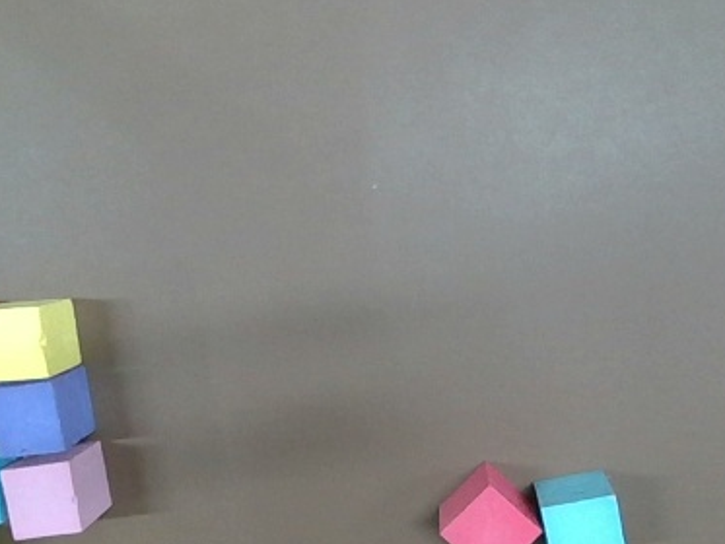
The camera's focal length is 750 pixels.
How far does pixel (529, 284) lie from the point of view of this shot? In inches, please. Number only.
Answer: 24.6
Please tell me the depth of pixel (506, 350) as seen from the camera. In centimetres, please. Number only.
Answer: 63.2
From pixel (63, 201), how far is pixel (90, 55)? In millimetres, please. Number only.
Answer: 124
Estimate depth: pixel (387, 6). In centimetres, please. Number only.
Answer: 61.9
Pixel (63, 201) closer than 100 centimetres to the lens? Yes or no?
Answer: yes
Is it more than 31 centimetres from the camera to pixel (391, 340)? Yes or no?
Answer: yes
